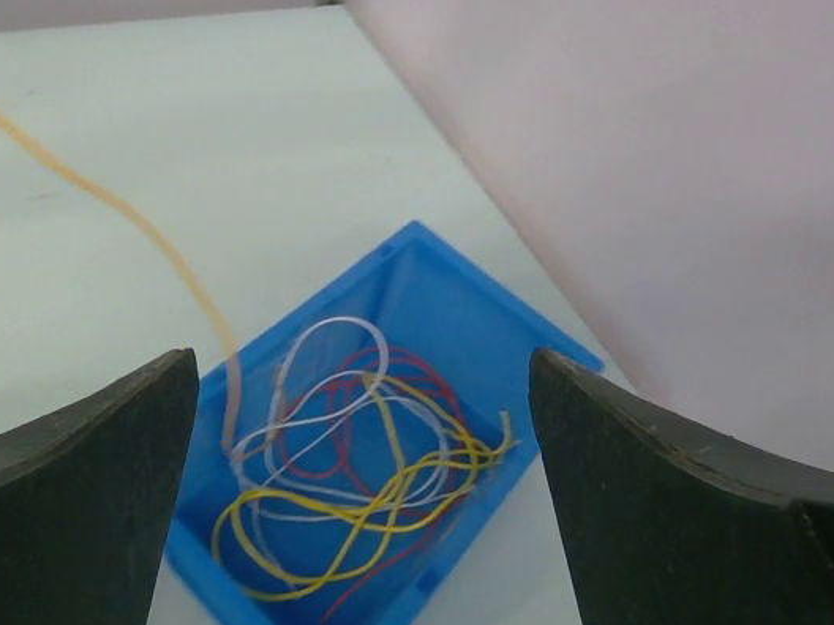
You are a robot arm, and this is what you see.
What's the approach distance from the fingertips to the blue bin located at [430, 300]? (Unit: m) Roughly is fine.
Roughly 0.18 m.
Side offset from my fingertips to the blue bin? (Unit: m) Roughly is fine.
0.05 m to the right.
